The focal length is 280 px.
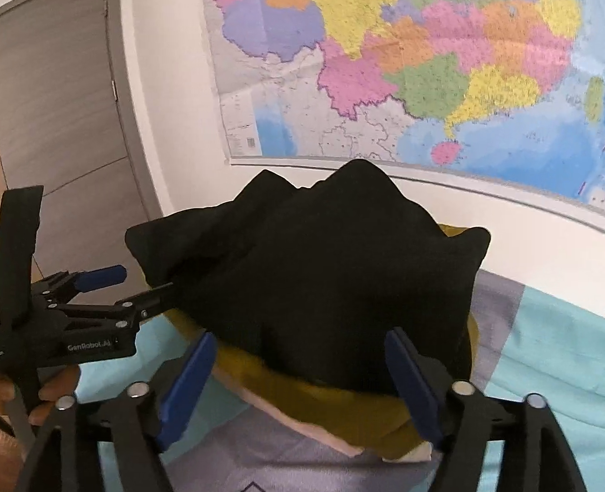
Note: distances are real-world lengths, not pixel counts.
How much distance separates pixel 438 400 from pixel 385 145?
1.036 ft

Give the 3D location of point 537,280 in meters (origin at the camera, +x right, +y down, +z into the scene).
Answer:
(0.259, 0.033, 0.224)

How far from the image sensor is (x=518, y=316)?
236 millimetres

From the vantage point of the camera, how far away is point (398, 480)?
0.469ft

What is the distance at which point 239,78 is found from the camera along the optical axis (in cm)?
47.6

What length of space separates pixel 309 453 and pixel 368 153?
0.34 metres

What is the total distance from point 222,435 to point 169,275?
0.531 ft

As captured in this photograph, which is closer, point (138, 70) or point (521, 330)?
point (521, 330)

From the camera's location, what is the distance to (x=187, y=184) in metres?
0.94

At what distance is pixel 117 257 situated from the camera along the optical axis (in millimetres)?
1137

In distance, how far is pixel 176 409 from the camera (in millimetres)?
63

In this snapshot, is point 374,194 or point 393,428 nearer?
point 393,428

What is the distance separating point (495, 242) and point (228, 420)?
13.21 inches

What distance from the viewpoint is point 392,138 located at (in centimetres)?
31.1

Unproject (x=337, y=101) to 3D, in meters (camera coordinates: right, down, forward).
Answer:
(0.048, -0.198, 0.344)

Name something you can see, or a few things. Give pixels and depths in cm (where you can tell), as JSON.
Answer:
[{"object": "grey door", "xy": [52, 118]}, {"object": "yellow garment", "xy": [334, 400], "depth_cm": 14.2}]

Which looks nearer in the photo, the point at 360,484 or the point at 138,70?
the point at 360,484

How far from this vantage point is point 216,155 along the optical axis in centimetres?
68.1
